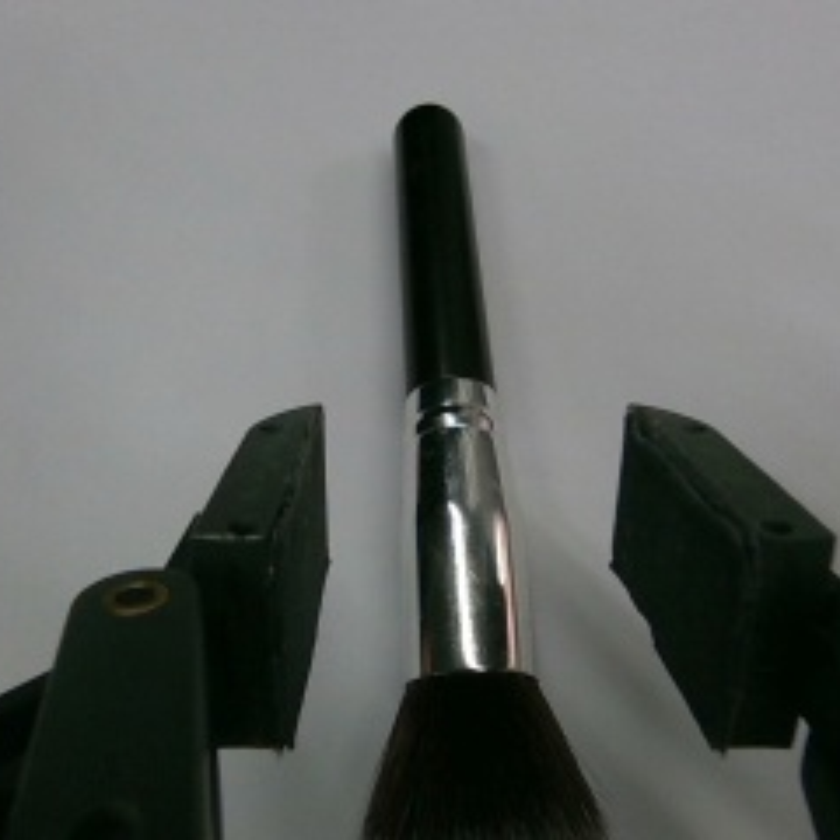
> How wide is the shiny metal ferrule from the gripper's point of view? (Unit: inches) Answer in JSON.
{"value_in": 0.6}
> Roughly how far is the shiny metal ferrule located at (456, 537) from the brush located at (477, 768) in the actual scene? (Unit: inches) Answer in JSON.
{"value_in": 1.3}
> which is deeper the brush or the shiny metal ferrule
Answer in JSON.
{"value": "shiny metal ferrule"}
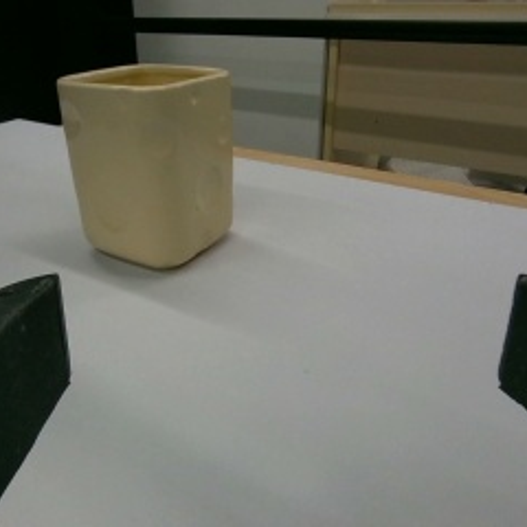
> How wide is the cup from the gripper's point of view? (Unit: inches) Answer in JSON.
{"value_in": 3.8}
